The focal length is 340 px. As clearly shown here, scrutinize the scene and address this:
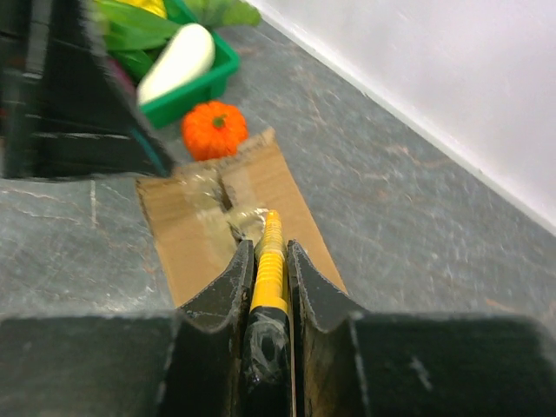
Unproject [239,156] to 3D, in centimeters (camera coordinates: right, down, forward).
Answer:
(-3.0, -4.3, 27.7)

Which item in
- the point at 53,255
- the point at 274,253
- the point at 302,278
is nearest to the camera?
the point at 302,278

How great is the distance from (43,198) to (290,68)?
0.38m

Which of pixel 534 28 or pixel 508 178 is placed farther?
pixel 508 178

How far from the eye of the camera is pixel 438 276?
426mm

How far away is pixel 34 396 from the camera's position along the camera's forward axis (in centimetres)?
2.9

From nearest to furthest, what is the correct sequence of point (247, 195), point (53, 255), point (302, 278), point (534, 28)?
point (302, 278) < point (247, 195) < point (53, 255) < point (534, 28)

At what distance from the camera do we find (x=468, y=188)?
1.627ft

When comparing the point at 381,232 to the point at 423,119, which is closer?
the point at 381,232

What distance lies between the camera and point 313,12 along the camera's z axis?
522 mm

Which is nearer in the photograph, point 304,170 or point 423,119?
point 304,170

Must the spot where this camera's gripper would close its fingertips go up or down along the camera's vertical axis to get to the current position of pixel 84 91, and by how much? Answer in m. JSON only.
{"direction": "up", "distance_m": 0.071}

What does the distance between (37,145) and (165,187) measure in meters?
0.11

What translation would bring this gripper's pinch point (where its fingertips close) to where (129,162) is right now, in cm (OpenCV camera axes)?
(-7.8, -4.3, 3.5)

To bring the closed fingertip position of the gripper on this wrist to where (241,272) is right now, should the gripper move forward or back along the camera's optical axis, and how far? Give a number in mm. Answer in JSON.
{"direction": "back", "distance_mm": 42}

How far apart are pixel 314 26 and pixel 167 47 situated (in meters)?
0.25

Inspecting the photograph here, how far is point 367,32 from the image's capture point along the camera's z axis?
0.49m

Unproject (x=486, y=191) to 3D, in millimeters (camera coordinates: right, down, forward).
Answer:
(313, -26, 501)

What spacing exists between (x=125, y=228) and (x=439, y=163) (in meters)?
0.44

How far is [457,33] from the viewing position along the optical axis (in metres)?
0.42

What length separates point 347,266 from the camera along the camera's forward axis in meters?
0.41

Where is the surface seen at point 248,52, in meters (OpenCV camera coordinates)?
(-0.042, -0.239, 0.517)

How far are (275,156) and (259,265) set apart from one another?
0.585ft

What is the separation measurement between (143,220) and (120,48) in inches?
8.14

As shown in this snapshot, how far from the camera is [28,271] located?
13.23 inches

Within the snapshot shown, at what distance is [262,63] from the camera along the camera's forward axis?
0.51 metres

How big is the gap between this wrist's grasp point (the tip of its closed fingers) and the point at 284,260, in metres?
0.03
